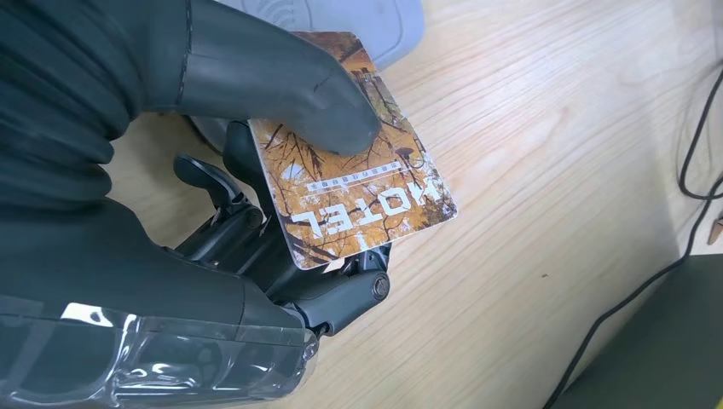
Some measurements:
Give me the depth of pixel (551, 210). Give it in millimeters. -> Around 300 millimeters.
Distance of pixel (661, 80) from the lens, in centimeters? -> Its depth is about 36.2 centimeters.
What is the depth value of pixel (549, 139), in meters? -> Around 0.291 meters.
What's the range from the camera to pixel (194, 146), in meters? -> That's 0.177 meters.
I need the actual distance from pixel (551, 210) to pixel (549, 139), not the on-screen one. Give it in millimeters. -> About 57 millimeters, straight-line.
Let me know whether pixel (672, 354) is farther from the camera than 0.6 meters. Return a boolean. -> False
